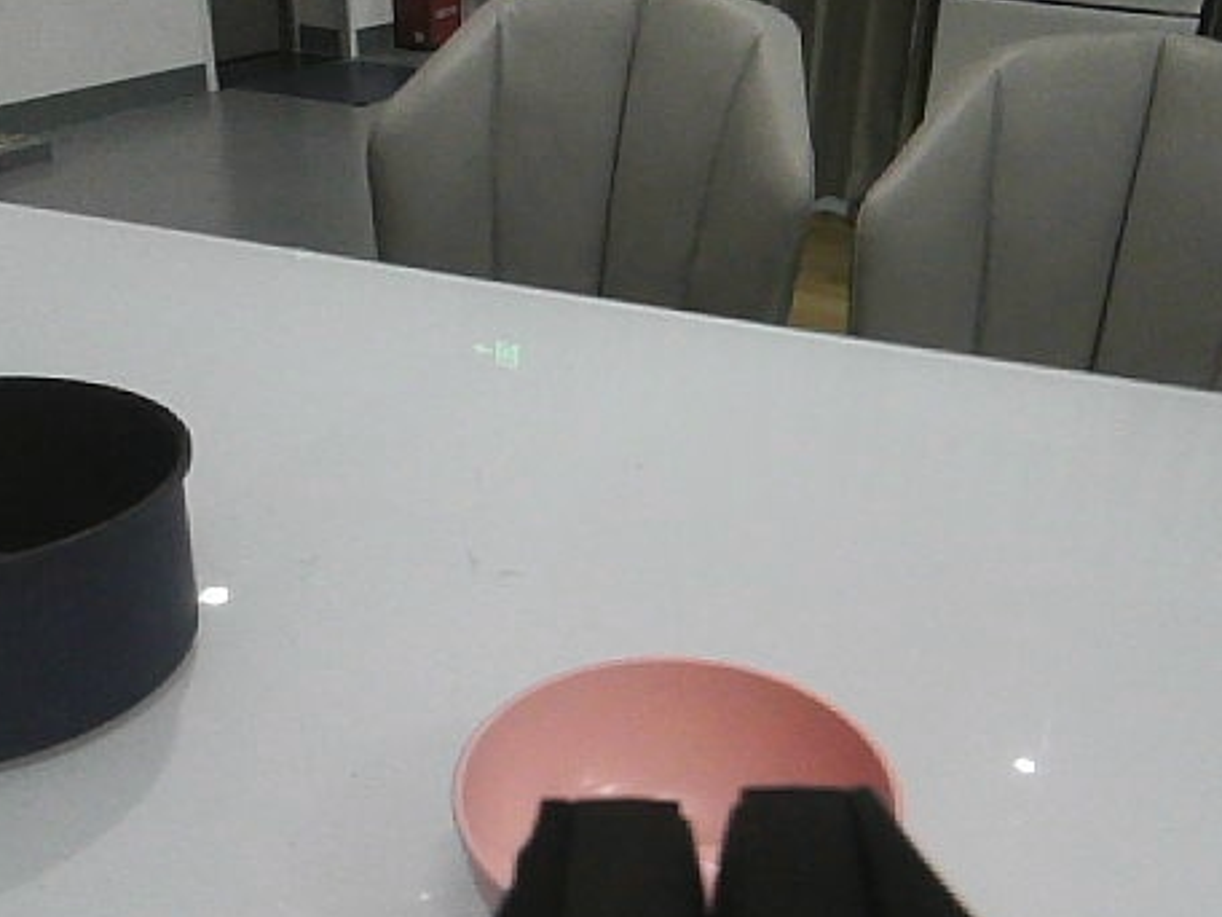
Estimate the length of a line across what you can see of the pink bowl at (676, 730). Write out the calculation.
Physical size ≈ 13.4 cm
Edges: (456, 788), (883, 757)
Apparent size = sqrt((883 - 456)^2 + (788 - 757)^2) = 428 px
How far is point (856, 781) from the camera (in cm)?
42.3
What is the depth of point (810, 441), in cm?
77.5
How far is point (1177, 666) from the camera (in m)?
0.58
